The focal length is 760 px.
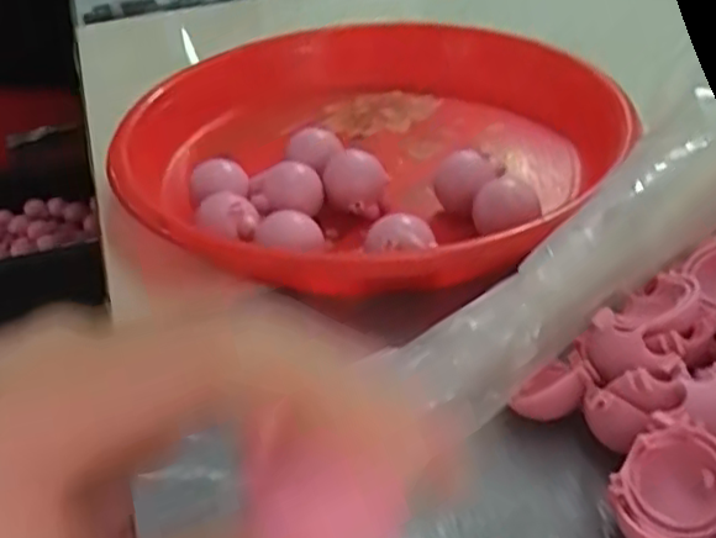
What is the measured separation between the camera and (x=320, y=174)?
360 millimetres

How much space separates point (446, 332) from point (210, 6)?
21.02 inches

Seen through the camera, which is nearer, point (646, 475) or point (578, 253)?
point (646, 475)

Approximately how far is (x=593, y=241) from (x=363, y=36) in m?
0.251

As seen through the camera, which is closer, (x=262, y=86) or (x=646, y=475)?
(x=646, y=475)

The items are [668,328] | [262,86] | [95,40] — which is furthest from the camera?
[95,40]

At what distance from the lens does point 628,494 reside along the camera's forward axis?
21.1 cm

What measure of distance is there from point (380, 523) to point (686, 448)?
11.5cm

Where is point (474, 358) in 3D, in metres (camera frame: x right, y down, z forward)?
(0.037, 0.029, 0.244)

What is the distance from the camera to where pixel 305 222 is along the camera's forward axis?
32.5 centimetres

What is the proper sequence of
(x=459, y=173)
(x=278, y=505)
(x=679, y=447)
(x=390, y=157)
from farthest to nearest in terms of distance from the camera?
(x=390, y=157), (x=459, y=173), (x=679, y=447), (x=278, y=505)

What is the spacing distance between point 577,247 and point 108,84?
2.009 ft

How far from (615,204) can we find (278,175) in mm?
158

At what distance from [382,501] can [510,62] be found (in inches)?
13.34

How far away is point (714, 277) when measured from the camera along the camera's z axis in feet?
0.869

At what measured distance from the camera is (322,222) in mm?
353

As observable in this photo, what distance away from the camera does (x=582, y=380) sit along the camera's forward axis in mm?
245

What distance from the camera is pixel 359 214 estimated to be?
35.5 centimetres

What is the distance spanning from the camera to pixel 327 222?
0.358 metres

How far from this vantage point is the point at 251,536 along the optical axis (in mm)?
127

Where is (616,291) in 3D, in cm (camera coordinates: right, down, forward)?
(9.1, 0.8, 26.6)

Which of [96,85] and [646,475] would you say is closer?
[646,475]

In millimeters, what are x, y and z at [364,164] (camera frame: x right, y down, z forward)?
(3, -49, 358)
